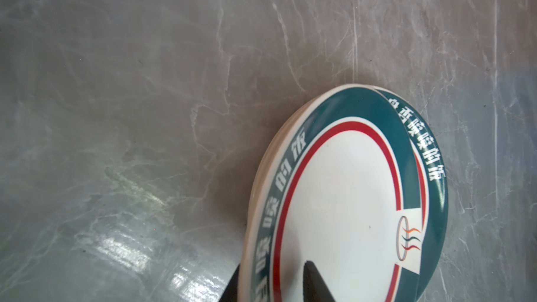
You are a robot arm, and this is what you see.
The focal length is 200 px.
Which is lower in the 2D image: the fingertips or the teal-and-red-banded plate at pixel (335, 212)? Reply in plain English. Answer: The fingertips are lower in the 2D image.
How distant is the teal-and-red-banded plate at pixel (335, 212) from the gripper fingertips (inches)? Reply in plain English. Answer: 2.5 inches from the fingertips.
